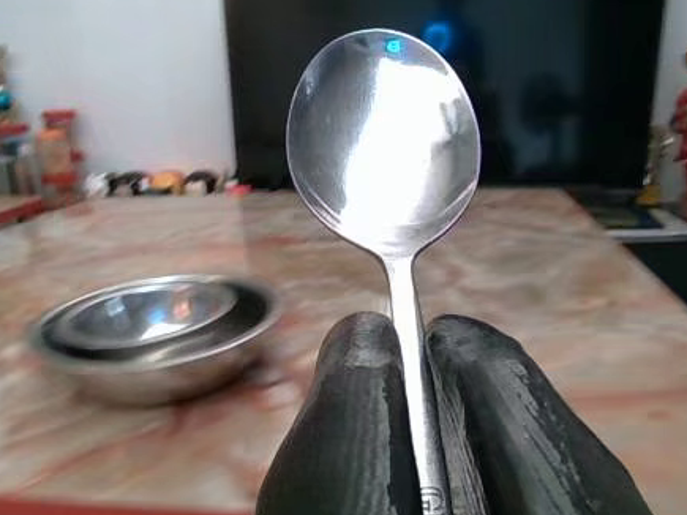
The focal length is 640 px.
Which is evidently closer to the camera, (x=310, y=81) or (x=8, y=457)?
(x=310, y=81)

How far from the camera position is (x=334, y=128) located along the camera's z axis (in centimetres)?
13.0

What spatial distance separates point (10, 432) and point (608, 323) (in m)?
0.441

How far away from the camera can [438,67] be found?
0.133 metres

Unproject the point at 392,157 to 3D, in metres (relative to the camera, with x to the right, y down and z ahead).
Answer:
(0.010, -0.020, 0.127)

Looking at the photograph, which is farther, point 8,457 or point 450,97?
point 8,457

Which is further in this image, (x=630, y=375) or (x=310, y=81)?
(x=630, y=375)

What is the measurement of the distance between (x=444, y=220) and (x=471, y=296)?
1.542 ft

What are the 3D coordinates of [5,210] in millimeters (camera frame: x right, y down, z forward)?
(-611, -83, 1149)

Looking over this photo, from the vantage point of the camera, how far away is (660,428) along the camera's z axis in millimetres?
356

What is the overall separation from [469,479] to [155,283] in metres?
0.466

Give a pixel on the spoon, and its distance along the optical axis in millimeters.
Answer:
(384,157), 127 millimeters

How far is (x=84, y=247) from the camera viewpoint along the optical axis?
85.5 centimetres

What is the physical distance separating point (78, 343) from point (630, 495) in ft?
1.331

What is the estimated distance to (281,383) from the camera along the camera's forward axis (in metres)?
0.424

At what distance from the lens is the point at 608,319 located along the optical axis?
51.3 centimetres

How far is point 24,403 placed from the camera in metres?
0.418

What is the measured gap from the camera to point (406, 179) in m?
0.126
